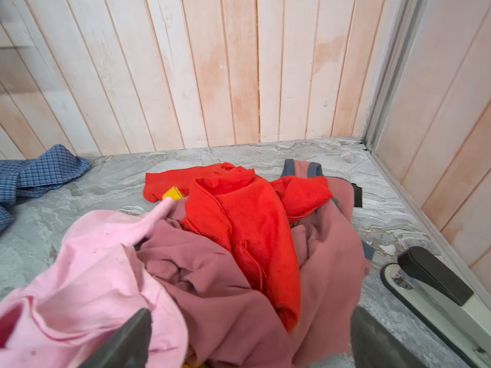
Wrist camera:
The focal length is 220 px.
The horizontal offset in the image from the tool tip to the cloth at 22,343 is 6 in left.
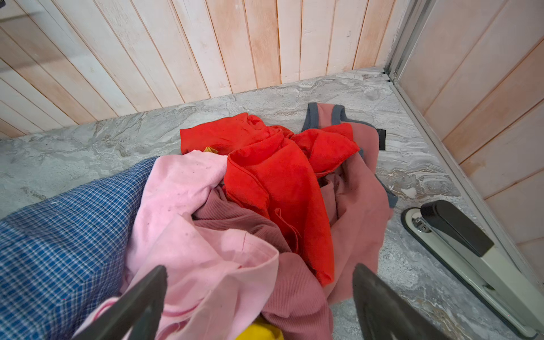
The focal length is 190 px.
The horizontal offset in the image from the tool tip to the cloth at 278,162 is 1 in right.
